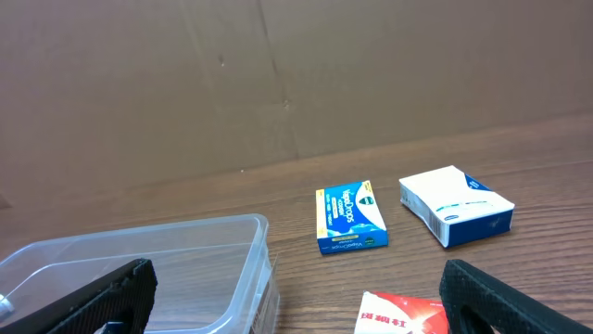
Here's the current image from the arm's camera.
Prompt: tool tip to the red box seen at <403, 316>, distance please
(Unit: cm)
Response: My estimate: 19.2 cm.

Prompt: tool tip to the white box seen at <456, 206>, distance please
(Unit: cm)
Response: My estimate: 30.1 cm.

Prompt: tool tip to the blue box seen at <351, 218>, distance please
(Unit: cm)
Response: My estimate: 29.1 cm.

